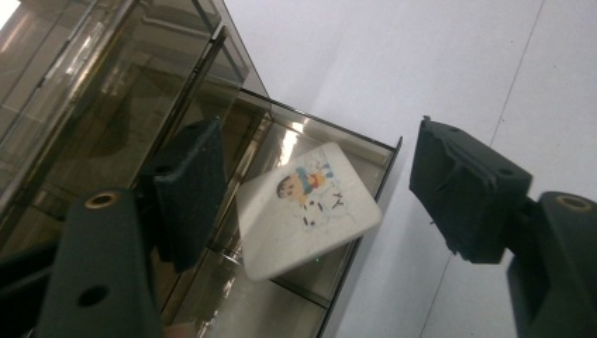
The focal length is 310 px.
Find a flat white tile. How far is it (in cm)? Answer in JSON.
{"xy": [307, 209], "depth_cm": 13.7}
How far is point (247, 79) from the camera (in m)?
0.140
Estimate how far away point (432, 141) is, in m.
0.085
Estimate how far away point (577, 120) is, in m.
0.152
